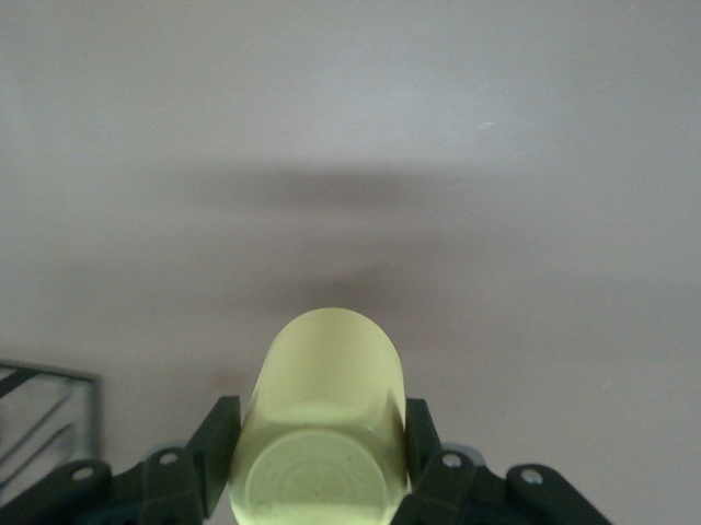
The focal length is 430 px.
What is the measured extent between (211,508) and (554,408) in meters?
0.366

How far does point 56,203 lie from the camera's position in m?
0.368

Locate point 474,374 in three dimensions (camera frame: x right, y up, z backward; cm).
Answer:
(11.3, -10.3, -39.2)

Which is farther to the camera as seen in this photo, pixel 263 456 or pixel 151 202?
pixel 151 202

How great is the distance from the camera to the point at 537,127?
334mm

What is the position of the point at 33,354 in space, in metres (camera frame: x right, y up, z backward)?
(-0.311, -0.088, -0.408)

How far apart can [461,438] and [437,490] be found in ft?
1.122

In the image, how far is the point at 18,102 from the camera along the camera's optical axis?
34.7 cm

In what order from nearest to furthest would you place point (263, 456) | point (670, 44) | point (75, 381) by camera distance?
point (263, 456)
point (670, 44)
point (75, 381)

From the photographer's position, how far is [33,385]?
1.368 feet

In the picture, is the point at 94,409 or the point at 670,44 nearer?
the point at 670,44

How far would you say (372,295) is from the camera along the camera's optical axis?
0.377 meters

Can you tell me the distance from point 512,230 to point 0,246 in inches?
17.88

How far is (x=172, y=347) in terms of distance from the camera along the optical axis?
0.399 meters

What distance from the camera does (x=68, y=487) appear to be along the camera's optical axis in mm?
100

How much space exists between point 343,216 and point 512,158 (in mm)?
145

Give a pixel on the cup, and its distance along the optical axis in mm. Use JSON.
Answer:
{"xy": [325, 421], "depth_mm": 124}

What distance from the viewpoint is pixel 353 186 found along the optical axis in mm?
352
